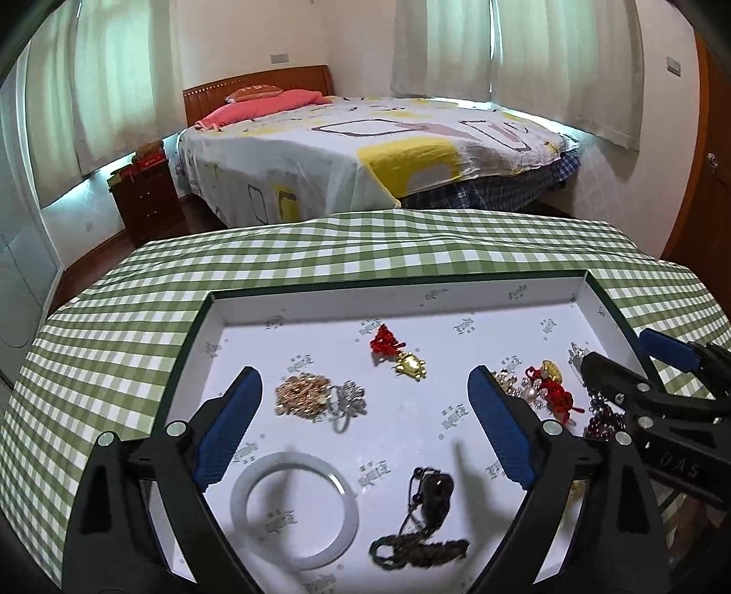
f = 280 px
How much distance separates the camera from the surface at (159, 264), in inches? 11.8 inches
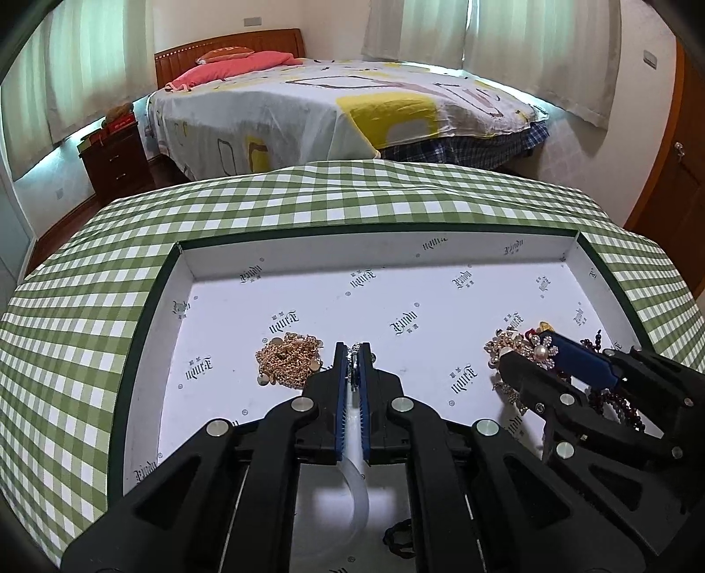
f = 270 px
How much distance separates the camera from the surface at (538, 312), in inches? 6.5 inches
